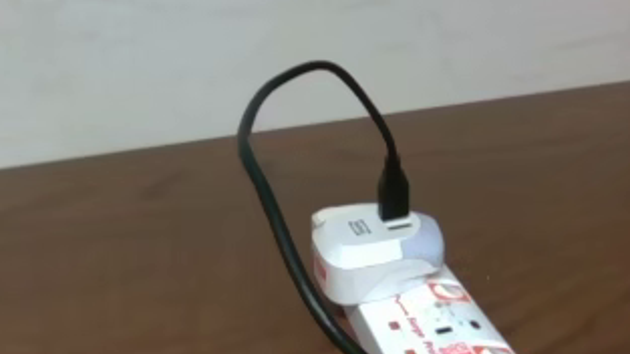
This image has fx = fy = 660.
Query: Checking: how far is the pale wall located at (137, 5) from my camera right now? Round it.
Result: Its depth is about 22 inches.
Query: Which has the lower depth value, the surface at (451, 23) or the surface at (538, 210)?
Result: the surface at (538, 210)
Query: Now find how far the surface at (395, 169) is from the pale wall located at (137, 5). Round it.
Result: About 12 inches apart.
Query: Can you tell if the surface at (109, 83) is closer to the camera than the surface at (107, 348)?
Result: Nope
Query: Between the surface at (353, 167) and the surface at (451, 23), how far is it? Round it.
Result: Around 7 inches, point to point.
